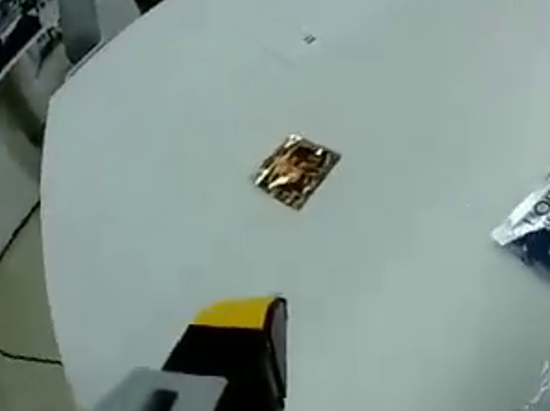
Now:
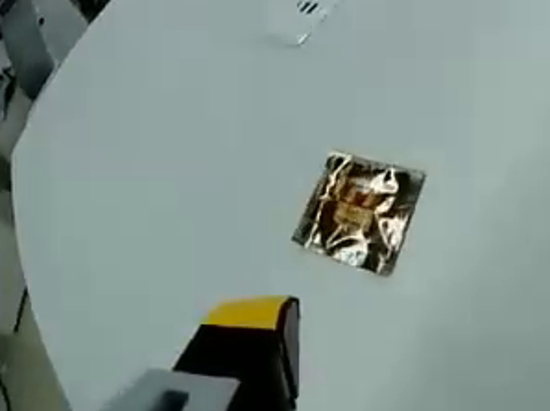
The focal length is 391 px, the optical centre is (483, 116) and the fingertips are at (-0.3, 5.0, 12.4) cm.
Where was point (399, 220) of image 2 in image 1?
[316, 178]
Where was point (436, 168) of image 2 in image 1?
[352, 154]
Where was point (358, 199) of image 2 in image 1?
[297, 162]
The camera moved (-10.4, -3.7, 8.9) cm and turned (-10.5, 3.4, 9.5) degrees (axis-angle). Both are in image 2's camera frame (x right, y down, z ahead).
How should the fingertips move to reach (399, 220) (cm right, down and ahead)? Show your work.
In image 1: (316, 178)
Lens distortion: too large to triangulate
Depth by eye ≈ 20.7 cm
Right of the camera ≈ -4.6 cm
Down from the camera ≈ 5.7 cm
From the fingertips = (right, down, depth) − fingertips = (-4.6, 5.7, 20.7) − (-0.3, 5.0, 12.4) = (-4.3, 0.7, 8.3) cm
Would closing now pinch that exact spot? no
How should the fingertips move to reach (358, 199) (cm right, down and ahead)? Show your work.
In image 1: (297, 162)
Lens distortion: too large to triangulate
Depth by eye ≈ 21.6 cm
Right of the camera ≈ -7.3 cm
Down from the camera ≈ 4.9 cm
From the fingertips = (right, down, depth) − fingertips = (-7.3, 4.9, 21.6) − (-0.3, 5.0, 12.4) = (-7.0, -0.1, 9.2) cm
Would closing now pinch that exact spot? no
